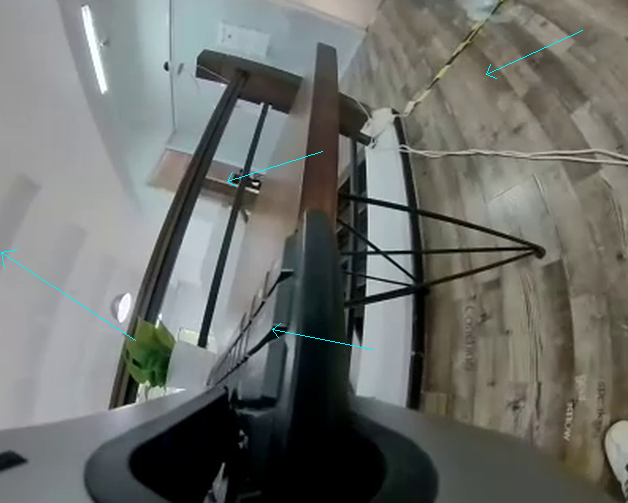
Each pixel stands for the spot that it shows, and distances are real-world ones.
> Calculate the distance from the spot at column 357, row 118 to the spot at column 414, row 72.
About 507 millimetres apart.
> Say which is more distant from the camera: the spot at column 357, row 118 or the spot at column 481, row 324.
The spot at column 357, row 118, it's more distant.
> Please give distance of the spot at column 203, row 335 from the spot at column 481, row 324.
roughly 884 millimetres
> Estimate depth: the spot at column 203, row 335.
It's about 683 millimetres away.
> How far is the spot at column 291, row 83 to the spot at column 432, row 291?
roughly 1336 millimetres
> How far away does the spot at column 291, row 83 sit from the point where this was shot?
About 1302 millimetres.
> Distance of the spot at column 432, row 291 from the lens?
The depth is 917 millimetres.
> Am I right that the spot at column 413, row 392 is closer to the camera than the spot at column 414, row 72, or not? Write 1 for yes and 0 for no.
1
